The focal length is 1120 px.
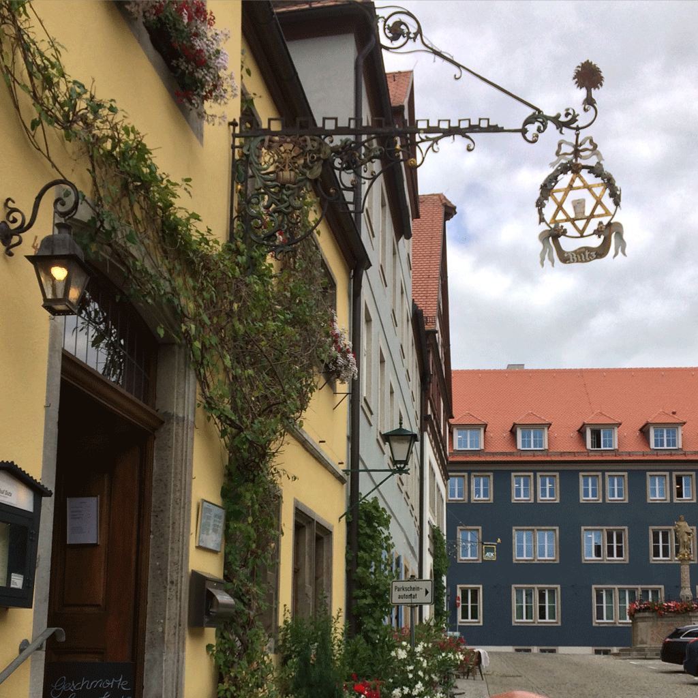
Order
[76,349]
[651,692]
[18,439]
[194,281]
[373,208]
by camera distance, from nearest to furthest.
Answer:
[18,439]
[76,349]
[194,281]
[373,208]
[651,692]

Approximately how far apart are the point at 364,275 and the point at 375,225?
2436 millimetres

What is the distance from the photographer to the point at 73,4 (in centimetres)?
520

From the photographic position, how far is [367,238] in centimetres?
1596

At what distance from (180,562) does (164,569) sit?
0.11m

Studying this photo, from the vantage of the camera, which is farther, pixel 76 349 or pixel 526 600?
pixel 526 600

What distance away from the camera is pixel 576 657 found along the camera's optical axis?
4053 centimetres

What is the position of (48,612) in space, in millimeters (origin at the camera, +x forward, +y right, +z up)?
(6297, -1688, -1481)

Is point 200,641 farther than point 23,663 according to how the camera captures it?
Yes

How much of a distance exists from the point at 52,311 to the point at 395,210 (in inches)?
678

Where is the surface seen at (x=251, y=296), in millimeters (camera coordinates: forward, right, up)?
(7195, -628, 335)

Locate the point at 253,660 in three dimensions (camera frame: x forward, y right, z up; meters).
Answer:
(7.47, -0.64, -2.08)

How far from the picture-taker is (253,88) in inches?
369

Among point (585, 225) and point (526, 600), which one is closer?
point (585, 225)

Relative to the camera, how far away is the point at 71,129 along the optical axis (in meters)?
4.96

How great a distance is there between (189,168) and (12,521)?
3196mm

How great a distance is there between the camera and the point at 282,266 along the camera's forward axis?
9.73m

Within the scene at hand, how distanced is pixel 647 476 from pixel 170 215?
52151 millimetres

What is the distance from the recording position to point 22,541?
171 inches

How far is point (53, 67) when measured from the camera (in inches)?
185

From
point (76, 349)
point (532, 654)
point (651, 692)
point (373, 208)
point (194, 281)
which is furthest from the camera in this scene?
point (532, 654)

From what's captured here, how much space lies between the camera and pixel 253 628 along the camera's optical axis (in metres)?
7.48

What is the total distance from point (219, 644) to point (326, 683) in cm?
104
